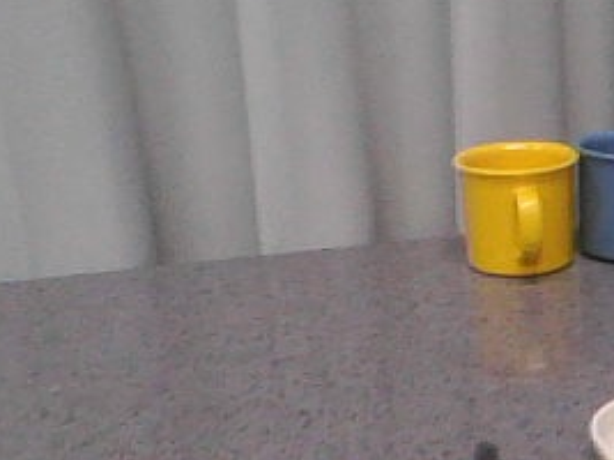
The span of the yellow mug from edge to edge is 66 mm.
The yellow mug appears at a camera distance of 656 mm.
